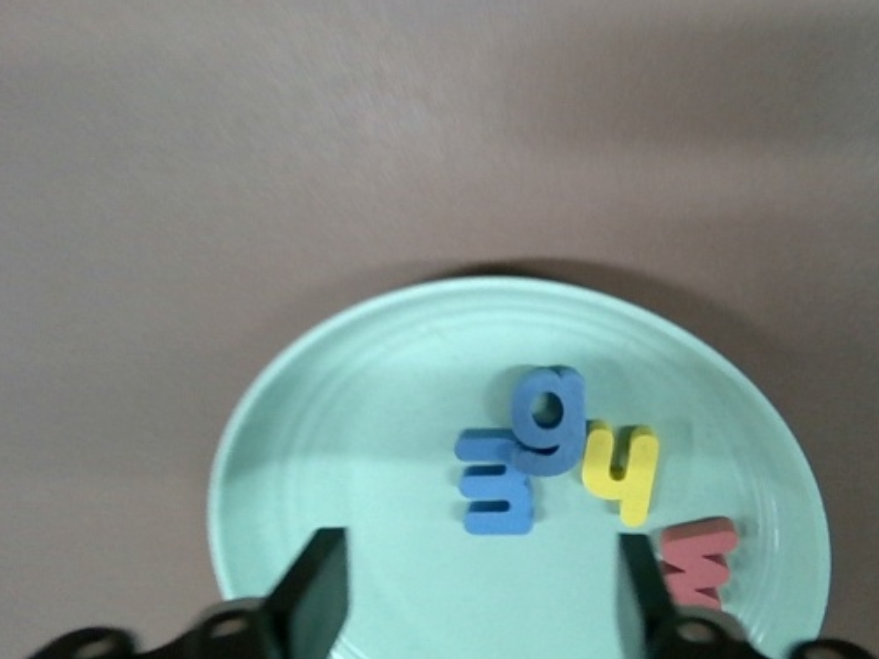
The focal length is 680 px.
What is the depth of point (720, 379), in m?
0.193
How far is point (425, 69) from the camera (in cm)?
19.8
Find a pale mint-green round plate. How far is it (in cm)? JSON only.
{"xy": [478, 635], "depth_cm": 25.3}
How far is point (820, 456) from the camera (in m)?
0.223
